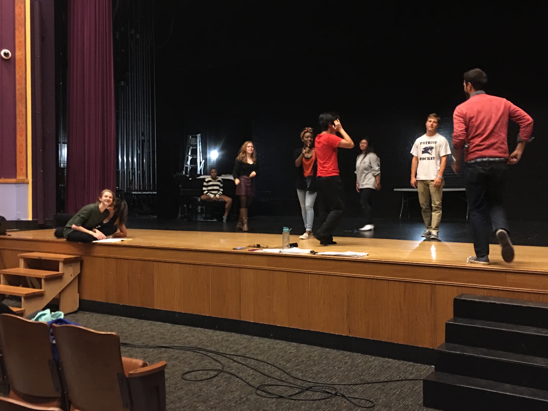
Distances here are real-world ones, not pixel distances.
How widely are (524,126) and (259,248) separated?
237 centimetres

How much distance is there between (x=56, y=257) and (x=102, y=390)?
3.62 metres

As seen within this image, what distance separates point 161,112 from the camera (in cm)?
1093

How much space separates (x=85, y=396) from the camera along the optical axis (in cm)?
220

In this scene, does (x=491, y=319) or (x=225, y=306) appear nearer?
(x=491, y=319)

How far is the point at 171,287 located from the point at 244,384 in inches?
73.6

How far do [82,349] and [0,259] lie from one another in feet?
15.7

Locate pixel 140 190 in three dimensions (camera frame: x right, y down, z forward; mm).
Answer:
(-2734, -296, 10860)

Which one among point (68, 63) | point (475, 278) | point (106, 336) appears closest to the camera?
point (106, 336)

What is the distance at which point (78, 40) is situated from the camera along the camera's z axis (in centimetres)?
816

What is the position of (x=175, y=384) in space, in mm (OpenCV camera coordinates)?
(-604, 1097, 3255)

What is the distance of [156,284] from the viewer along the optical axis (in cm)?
501

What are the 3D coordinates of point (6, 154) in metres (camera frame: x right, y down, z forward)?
(-3.73, -0.71, 7.44)

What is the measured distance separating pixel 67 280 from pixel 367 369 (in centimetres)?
330

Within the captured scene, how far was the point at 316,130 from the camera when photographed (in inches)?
422

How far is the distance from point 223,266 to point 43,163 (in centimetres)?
444

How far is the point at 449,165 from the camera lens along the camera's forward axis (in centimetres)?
927

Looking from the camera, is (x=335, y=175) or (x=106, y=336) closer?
(x=106, y=336)

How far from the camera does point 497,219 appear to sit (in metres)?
3.48

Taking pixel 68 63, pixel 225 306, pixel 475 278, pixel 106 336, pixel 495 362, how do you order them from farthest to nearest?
1. pixel 68 63
2. pixel 225 306
3. pixel 475 278
4. pixel 495 362
5. pixel 106 336

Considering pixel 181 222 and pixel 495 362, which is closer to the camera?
pixel 495 362

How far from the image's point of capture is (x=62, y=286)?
5.34 metres

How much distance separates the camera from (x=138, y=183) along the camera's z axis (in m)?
10.8
